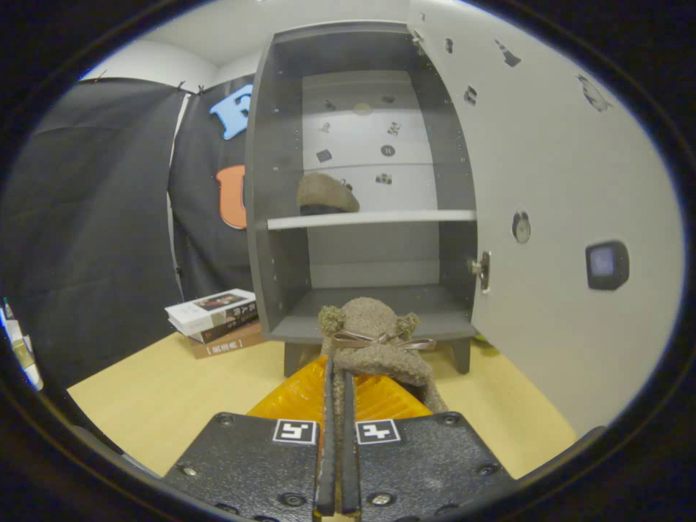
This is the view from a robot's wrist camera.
**Question:** distance from the open shoe cabinet located at 365,217 to the table located at 169,407?
**Answer:** 54 cm.

**Question:** What depth does the camera see the open shoe cabinet located at 365,217 at?
**Answer:** 35 cm.

**Question:** The surface at 478,221 from the surface at 317,214, distance?
**Answer:** 26 cm.

**Question:** Looking at this photo, what's the depth of the table located at 169,407?
**Answer:** 24 cm.

**Question:** depth of the surface at 152,357 relative to the surface at 478,221, how much more
**Answer:** 10 cm.

**Question:** How much is the distance from the surface at 357,417 to the surface at 152,357?
**Answer:** 64 cm.

